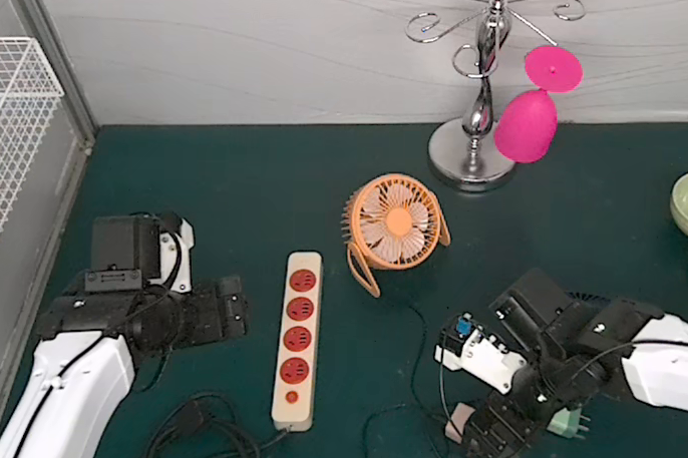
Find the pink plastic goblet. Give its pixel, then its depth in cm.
(526, 131), 101.7 cm
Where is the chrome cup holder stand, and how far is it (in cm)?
(467, 154), 118.9 cm
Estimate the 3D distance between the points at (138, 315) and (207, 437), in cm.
34.1
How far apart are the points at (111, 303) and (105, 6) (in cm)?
63.9
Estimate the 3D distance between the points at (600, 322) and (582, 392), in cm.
6.3
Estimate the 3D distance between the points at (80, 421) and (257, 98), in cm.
78.1
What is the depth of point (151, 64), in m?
1.174
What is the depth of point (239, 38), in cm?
110.7
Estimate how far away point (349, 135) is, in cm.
121.4
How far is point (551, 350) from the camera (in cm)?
67.6
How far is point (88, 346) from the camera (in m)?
0.559
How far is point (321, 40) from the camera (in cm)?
111.1
